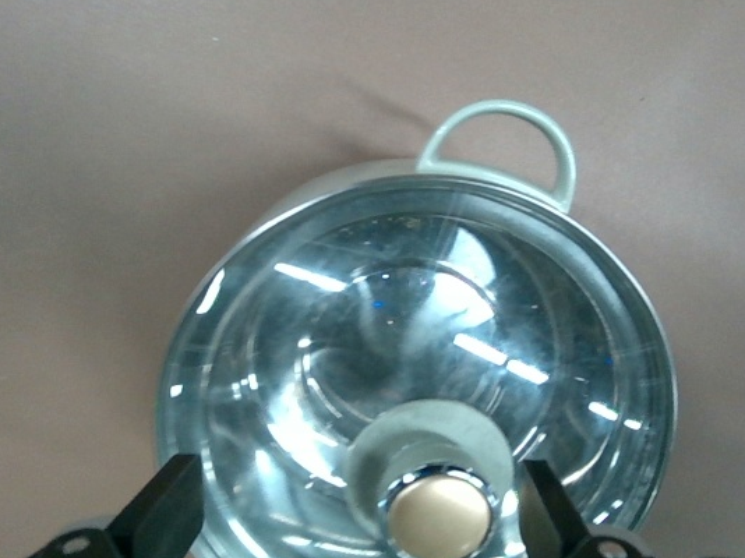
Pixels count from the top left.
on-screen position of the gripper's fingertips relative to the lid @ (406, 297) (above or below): below
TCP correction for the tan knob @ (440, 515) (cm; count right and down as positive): [2.5, 2.0]
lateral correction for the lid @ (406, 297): right
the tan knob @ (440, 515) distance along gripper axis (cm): 2.1
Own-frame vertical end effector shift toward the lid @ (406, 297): up
